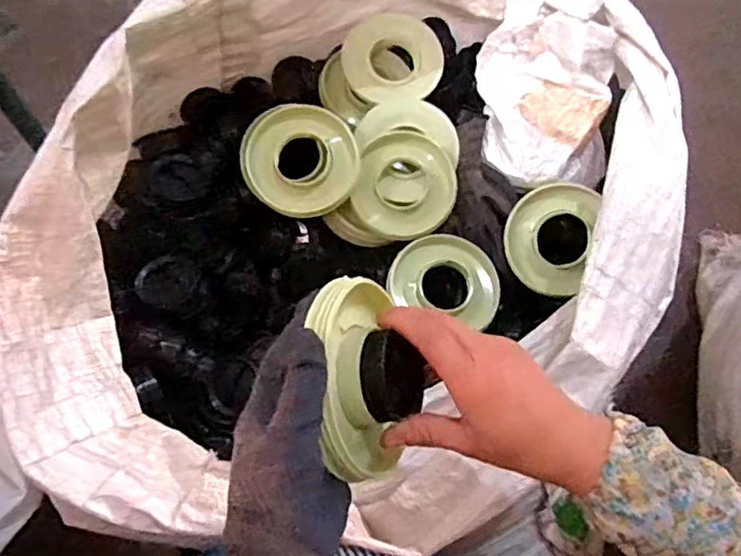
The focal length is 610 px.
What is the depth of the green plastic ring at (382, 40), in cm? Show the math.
Endpoints: (341, 58), (444, 58)
Physical size ≈ 13.4 cm
Apparent size = 444 − 341 = 103 px
Depth = focal length × physical size ÷ apparent size = 610 × 13.4 ÷ 103 = 79.4 cm
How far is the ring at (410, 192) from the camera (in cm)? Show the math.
Endpoints: (403, 130), (403, 241)
Physical size ≈ 13.6 cm
Apparent size = 241 − 130 = 111 px
Depth = focal length × physical size ÷ apparent size = 610 × 13.6 ÷ 111 = 74.7 cm
